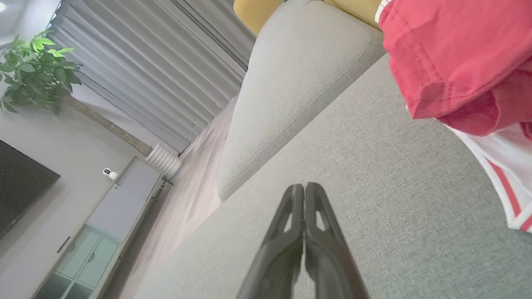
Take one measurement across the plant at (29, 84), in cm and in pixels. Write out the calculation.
True span: about 79.6 cm
Opposite edges: (10, 111), (57, 48)
Span in pixels = sqrt((57 - 10)^2 + (111 - 48)^2) = 79 px
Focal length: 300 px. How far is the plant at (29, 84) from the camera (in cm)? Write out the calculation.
Depth = focal length * true span / span in pixels = 300 * 79.6 / 79 = 302.3 cm
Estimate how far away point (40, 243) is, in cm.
229.0
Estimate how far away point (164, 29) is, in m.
3.524
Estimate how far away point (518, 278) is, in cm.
14.7
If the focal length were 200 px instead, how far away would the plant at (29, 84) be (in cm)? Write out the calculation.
Depth = focal length * true span / span in pixels = 200 * 79.6 / 79 = 201.5 cm
